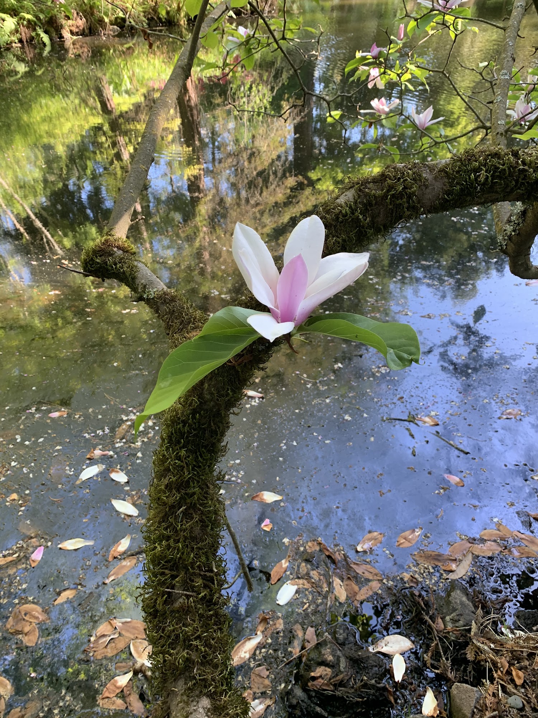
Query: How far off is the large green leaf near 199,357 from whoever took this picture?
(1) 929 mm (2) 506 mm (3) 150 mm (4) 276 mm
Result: 2
